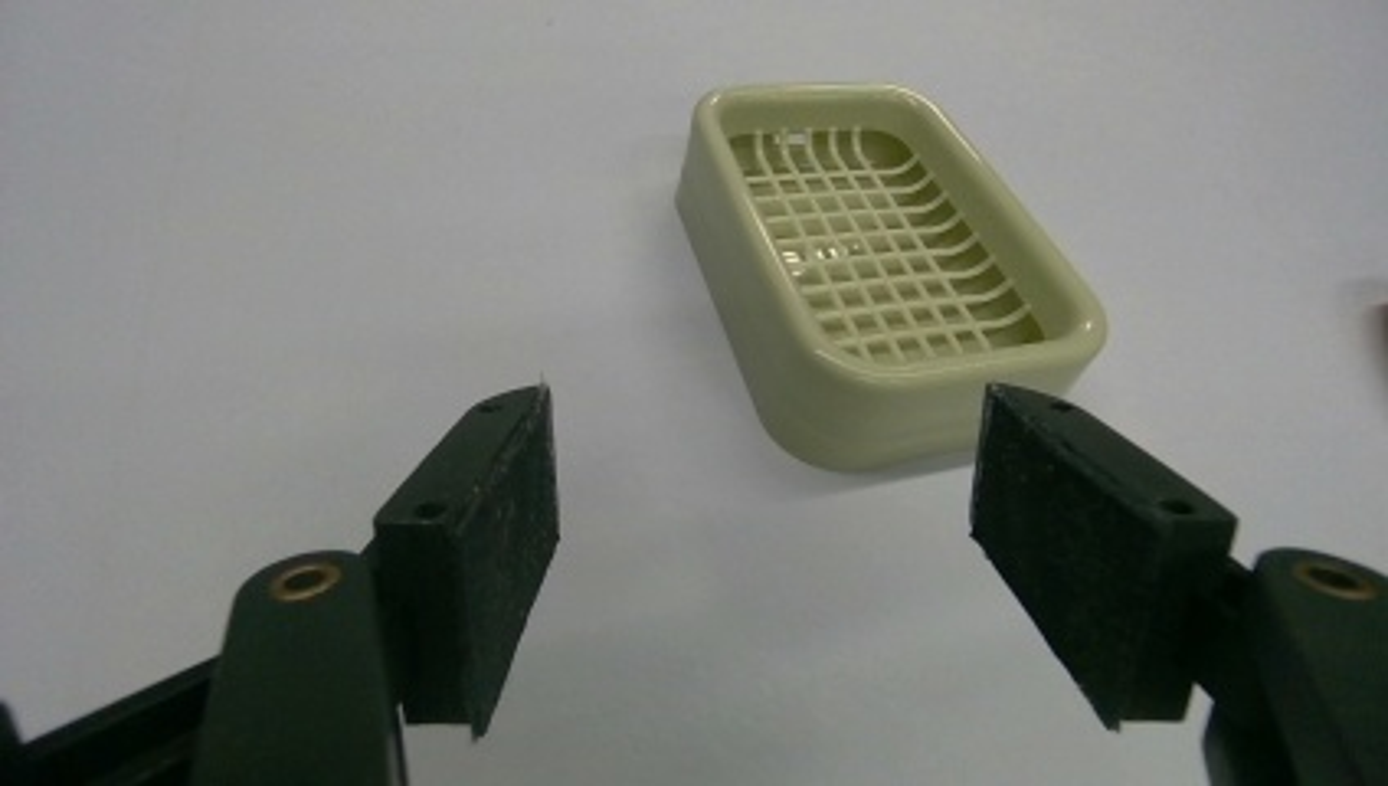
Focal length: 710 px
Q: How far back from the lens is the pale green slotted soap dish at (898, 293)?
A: approximately 198 mm
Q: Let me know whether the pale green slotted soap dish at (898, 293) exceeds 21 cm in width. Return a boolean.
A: false
